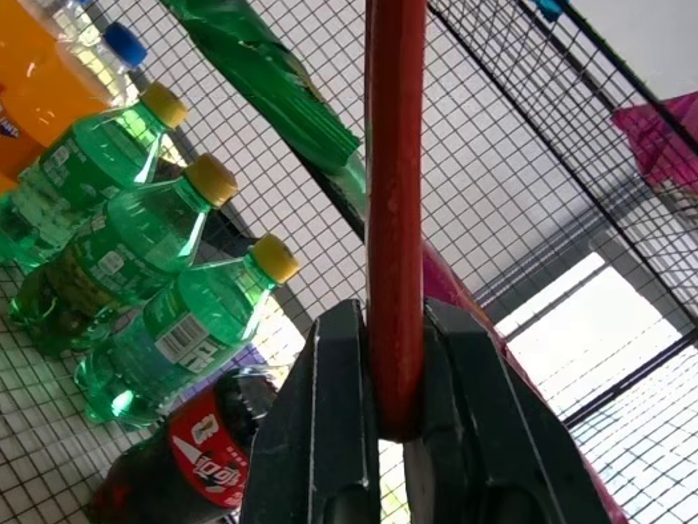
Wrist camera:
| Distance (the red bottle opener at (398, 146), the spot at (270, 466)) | 0.043 meters |
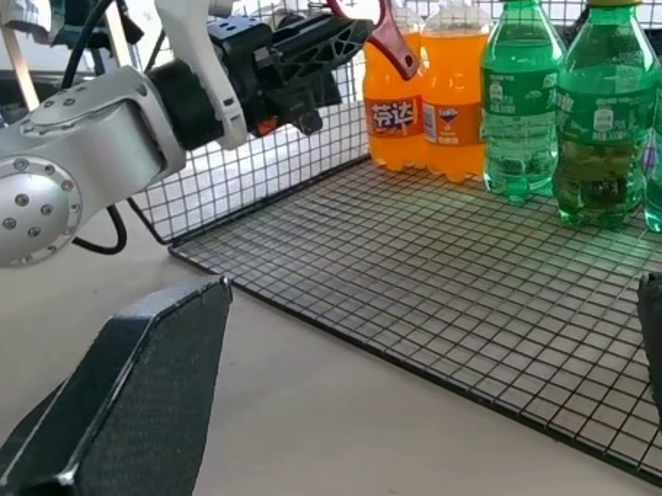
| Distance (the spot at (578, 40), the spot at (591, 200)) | 0.100 meters |
